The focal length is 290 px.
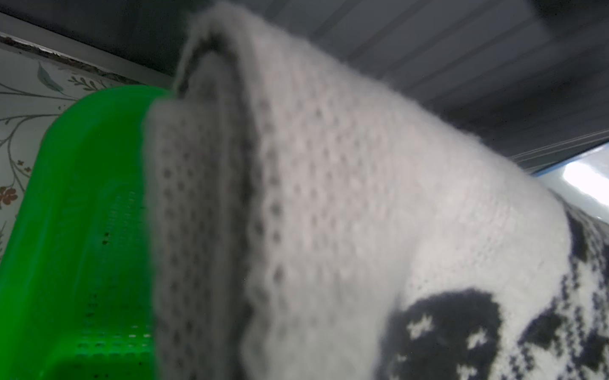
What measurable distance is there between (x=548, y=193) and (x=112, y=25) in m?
0.352

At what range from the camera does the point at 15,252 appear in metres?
0.123

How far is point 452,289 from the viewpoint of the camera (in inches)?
4.30

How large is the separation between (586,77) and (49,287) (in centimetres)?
61.3

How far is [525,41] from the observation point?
34.8cm

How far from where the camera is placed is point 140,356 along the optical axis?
8.84 inches

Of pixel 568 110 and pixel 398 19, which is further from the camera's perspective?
pixel 568 110

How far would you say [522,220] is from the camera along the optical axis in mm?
122

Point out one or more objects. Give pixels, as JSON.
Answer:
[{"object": "scarf", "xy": [343, 229]}]

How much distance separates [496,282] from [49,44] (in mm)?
380

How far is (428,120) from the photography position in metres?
0.087

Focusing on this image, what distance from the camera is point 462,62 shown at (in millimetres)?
368

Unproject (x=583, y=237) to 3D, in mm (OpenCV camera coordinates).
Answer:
(122, 19, 148)

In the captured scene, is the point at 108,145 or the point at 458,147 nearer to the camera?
the point at 458,147

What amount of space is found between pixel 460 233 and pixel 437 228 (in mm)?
15

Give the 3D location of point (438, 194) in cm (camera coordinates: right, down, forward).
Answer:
(3.8, 0.1, 8.9)

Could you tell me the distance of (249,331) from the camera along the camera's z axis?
0.161 ft
